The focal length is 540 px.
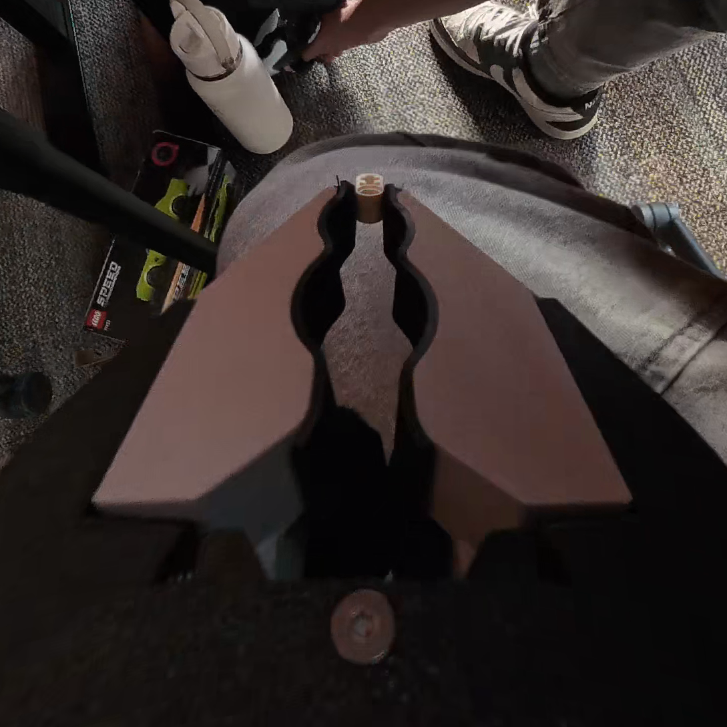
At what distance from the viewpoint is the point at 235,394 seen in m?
0.081

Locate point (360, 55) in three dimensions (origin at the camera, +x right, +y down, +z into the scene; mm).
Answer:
(-5, -487, 757)

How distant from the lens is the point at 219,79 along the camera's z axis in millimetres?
576

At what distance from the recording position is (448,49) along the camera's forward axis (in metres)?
0.720

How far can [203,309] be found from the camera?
0.094 meters

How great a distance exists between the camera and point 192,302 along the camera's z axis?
95mm

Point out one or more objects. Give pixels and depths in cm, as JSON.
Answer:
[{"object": "Lego box", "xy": [130, 269], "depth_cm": 64.9}, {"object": "white bottle", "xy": [235, 77], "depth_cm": 58.1}]

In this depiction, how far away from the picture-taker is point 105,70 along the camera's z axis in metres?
0.813

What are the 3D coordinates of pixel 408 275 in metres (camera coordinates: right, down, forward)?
(0.009, -0.018, 0.102)

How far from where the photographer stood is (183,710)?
0.170 feet

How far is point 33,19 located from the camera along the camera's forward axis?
2.407 feet
